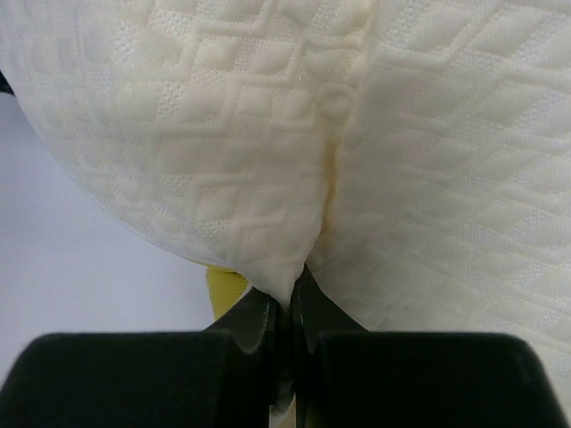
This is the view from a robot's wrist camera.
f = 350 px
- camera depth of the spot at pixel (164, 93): 8.8 cm
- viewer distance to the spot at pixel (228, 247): 10.4 cm
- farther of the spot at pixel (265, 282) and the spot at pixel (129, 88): the spot at pixel (265, 282)
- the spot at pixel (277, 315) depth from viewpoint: 9.9 cm
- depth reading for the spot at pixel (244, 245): 10.5 cm
